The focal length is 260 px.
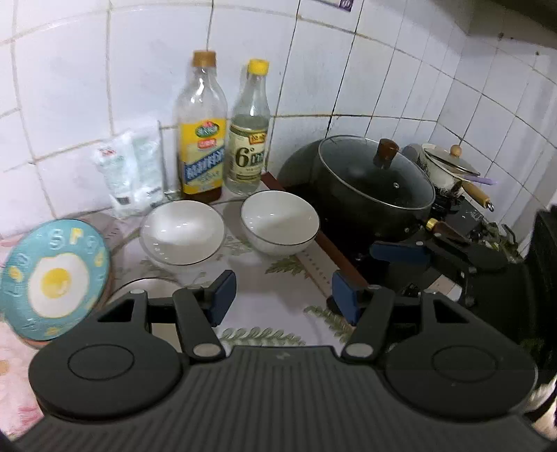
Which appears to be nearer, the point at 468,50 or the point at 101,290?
the point at 101,290

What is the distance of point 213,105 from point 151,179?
0.156 meters

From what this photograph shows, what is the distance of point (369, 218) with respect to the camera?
1.356ft

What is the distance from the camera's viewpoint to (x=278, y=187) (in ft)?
1.748

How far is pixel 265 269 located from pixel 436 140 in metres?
0.914

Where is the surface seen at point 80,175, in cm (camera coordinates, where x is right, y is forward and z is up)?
(-33.4, 33.8, 6.5)

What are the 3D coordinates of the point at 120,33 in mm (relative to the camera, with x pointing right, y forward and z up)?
(-219, 238, 248)

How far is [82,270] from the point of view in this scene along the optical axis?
0.918 feet

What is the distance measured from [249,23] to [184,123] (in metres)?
0.193

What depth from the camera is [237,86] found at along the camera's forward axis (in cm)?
40.1

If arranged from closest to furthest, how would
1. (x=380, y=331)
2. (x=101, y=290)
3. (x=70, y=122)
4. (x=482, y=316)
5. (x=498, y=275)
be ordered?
(x=380, y=331), (x=482, y=316), (x=498, y=275), (x=101, y=290), (x=70, y=122)

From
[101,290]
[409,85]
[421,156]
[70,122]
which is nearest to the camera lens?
[101,290]

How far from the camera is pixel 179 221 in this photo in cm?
37.0

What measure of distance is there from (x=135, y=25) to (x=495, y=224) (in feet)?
3.776

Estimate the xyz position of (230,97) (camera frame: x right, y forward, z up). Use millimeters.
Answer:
(-85, 409, 200)

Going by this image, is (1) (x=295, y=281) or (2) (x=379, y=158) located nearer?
(1) (x=295, y=281)

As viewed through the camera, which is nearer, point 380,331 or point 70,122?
point 380,331

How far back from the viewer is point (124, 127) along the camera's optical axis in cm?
33.9

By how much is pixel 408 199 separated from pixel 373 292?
359 mm

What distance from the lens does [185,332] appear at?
0.068m

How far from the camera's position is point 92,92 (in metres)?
0.271

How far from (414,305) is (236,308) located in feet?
0.916

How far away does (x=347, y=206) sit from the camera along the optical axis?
0.426 metres
